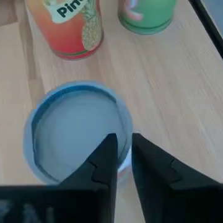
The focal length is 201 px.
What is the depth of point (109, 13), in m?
0.244
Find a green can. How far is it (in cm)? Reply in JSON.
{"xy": [149, 12], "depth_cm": 21.1}
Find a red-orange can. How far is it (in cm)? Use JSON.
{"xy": [65, 25], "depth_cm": 18.6}
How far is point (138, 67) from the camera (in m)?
0.218
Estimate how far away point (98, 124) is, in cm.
12.3
